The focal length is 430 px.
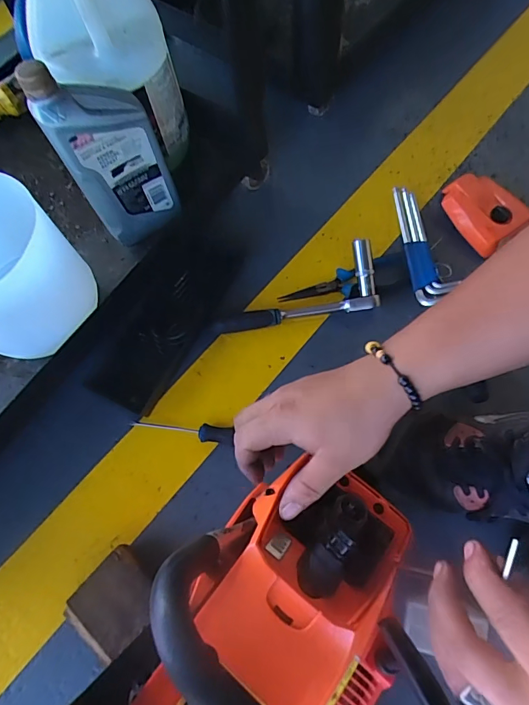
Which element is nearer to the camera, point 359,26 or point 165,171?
point 165,171

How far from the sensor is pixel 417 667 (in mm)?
313

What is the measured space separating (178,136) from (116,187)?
5.72 inches

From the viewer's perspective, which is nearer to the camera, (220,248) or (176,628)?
(176,628)

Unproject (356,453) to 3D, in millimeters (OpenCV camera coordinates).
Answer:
(66, 73, 307)

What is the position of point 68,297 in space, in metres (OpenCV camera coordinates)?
(-0.229, -0.065, 0.502)

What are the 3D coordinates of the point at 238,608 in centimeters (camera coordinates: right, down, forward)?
(-1.8, 17.9, 29.8)

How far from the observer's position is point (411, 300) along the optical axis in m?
0.602

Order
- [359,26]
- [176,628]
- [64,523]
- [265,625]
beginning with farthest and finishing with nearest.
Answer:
[359,26]
[64,523]
[265,625]
[176,628]

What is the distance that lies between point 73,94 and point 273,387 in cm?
40.0

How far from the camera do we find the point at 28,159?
0.684 metres

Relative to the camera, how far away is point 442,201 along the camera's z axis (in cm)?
67.1

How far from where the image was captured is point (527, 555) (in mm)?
435

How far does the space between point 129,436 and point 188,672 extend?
14.32 inches

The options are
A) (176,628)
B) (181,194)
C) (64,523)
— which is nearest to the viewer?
(176,628)

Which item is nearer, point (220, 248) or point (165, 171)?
point (165, 171)

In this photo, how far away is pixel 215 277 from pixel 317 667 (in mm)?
506

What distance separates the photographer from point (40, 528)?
1.718ft

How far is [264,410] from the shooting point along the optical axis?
332 millimetres

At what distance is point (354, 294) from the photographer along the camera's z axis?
24.12 inches

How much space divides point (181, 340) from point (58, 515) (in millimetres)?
265

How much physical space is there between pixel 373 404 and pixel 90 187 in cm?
41.8

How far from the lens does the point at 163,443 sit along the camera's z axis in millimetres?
557
